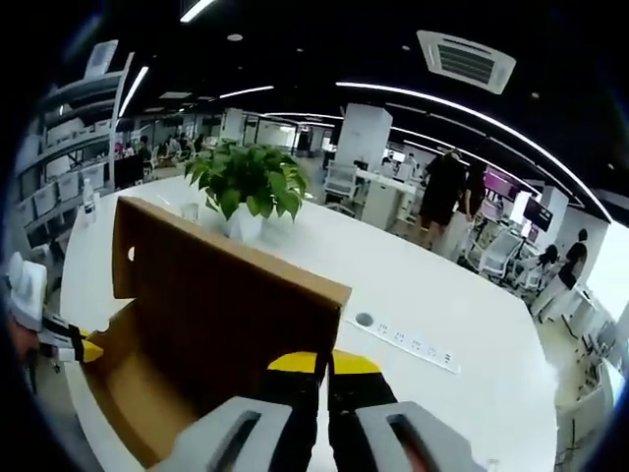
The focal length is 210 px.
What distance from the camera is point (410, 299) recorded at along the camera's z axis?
1.718 ft

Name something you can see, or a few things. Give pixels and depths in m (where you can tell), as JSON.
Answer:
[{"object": "lid", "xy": [216, 295]}, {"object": "power strip", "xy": [408, 344], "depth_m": 0.384}]

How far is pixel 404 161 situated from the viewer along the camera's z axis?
16.537 feet

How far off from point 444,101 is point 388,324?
375.2 cm

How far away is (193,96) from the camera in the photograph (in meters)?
3.54

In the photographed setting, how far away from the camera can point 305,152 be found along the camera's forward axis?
521.2 centimetres

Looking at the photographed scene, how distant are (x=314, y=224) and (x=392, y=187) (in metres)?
2.37

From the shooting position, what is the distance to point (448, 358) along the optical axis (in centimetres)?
35.5

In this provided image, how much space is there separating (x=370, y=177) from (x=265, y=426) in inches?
125.06

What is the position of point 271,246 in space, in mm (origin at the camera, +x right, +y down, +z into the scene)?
(-160, -19, 621)

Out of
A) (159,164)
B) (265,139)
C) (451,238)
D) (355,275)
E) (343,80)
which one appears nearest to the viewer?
(355,275)

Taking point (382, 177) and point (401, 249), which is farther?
point (382, 177)

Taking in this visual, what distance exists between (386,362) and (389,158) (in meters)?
5.88

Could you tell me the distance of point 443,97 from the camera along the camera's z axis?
7.427 ft

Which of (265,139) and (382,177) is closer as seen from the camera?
(382,177)

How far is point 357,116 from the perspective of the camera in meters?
4.50

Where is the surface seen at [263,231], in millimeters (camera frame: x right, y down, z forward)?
(-208, -73, 695)

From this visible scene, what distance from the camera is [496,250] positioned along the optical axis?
1.77 metres
